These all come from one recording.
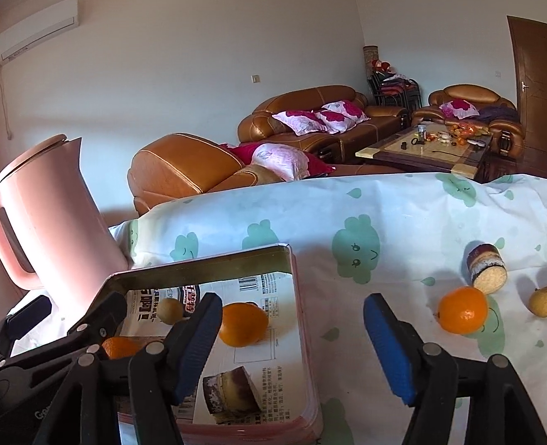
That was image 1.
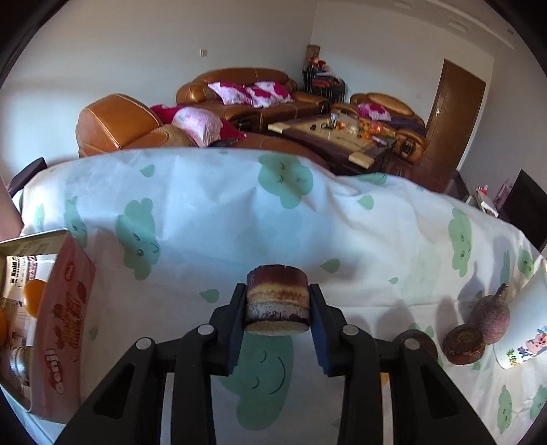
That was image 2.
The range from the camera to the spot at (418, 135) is 225 cm.
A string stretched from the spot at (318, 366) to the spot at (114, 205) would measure 19 cm.
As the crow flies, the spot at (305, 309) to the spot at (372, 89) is 422 cm.
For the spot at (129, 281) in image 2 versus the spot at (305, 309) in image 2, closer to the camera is the spot at (305, 309) in image 2.
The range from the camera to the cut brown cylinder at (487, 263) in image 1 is 15 cm.
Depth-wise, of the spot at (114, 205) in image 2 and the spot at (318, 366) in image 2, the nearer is the spot at (318, 366) in image 2.
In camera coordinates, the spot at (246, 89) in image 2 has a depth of 192 cm.
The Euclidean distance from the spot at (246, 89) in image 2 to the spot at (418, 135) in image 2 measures 242 cm.
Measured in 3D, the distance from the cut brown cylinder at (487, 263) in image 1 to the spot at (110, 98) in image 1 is 240 cm.
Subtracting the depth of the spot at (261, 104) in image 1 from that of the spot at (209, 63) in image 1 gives -47 cm.
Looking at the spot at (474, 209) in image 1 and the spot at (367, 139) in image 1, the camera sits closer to the spot at (474, 209) in image 1.
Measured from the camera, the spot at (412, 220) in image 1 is 21 cm away.
